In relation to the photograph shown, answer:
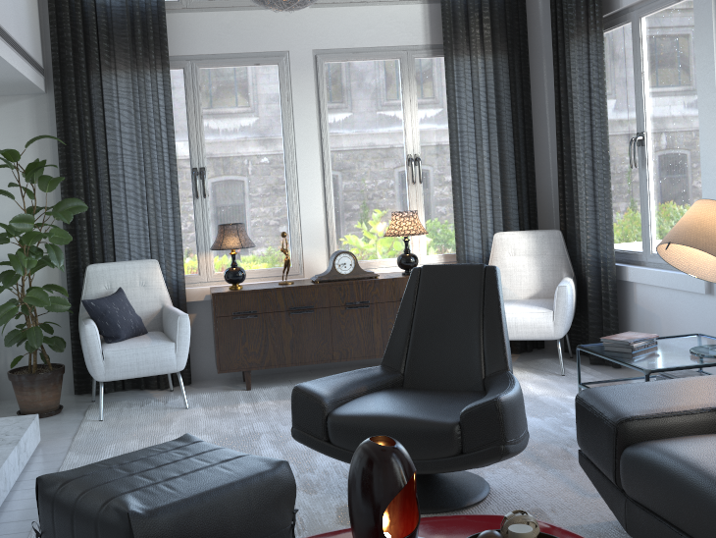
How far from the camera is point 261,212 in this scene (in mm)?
5633

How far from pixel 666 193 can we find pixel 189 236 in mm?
2866

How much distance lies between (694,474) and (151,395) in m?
3.64

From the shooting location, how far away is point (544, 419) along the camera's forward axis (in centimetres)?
422

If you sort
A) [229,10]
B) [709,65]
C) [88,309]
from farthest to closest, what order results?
[229,10]
[88,309]
[709,65]

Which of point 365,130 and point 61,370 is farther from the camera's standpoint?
point 365,130

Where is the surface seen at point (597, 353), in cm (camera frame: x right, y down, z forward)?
(99, 35, 365)

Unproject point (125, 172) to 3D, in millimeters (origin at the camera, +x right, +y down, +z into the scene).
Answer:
(-1438, -596, 5284)

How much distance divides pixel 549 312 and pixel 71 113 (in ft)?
10.2

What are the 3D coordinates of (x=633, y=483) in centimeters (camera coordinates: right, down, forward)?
(80, 62, 260)

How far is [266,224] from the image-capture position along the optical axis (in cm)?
564

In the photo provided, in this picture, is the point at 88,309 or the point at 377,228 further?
the point at 377,228

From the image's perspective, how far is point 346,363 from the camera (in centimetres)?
580

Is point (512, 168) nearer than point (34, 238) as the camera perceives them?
No

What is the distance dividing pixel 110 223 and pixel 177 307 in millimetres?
670

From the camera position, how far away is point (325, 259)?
18.8ft

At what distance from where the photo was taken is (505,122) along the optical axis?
5.73 meters

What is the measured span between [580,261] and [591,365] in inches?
26.3

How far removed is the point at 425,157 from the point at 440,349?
2539 millimetres

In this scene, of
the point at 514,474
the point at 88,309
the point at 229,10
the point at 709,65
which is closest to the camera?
the point at 514,474

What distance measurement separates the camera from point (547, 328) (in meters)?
5.13

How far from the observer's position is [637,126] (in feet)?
16.4

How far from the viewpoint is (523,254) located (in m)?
5.64
